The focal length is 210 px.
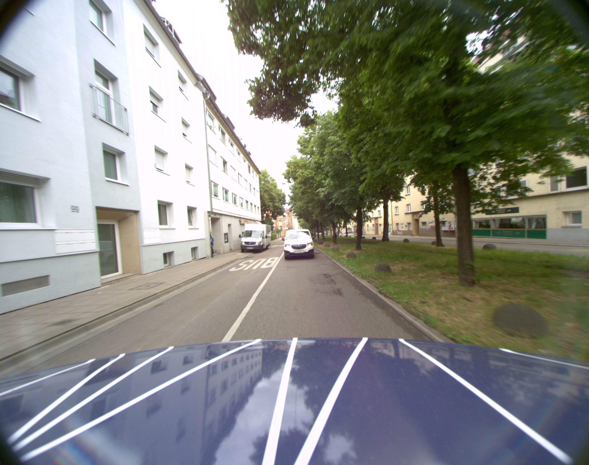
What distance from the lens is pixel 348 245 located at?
706 inches

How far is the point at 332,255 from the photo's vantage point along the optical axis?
13269 mm

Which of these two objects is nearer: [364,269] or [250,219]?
[364,269]

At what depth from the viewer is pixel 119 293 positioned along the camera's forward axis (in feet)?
22.2

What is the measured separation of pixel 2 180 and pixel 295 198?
24077 millimetres

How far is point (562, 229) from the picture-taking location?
567 inches

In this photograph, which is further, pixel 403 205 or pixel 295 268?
pixel 403 205

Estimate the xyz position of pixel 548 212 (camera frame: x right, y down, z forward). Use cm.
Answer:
(1854, -160, 1514)

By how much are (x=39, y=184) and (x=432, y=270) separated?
1158 cm

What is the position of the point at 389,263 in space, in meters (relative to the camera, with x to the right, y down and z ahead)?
(3.83, 1.15, 8.41)

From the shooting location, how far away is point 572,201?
13756 mm

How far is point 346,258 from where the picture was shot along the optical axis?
33.7ft

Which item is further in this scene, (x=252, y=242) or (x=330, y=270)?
(x=252, y=242)

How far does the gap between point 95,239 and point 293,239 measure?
31.9 feet

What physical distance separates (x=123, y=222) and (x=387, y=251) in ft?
42.0

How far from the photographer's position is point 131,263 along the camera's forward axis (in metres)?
8.75

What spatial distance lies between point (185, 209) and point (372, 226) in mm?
46182

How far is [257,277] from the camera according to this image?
8.32 metres

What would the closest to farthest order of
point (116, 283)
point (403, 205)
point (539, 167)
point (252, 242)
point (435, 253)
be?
point (539, 167) < point (116, 283) < point (435, 253) < point (252, 242) < point (403, 205)

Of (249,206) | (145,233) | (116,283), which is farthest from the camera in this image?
(249,206)

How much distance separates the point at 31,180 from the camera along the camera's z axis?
5.33 metres

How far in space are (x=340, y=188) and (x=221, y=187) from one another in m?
11.7

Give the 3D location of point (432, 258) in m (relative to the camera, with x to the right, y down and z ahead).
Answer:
(5.81, 1.00, 8.76)
